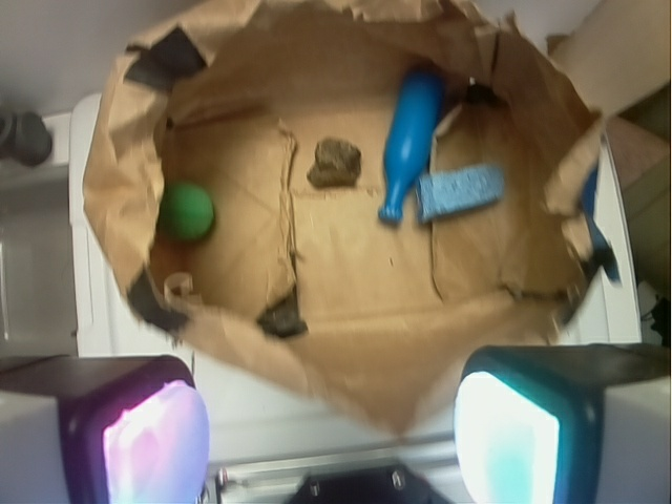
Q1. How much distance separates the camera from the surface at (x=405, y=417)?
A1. 13.8 centimeters

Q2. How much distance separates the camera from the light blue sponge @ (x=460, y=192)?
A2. 23.7 centimeters

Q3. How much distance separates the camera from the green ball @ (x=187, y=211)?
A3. 23.4 centimeters

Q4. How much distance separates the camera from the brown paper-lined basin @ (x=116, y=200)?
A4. 16.2 centimeters

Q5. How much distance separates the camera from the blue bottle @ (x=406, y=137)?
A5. 24.1 centimeters

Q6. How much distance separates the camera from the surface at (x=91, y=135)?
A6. 26.8 centimeters

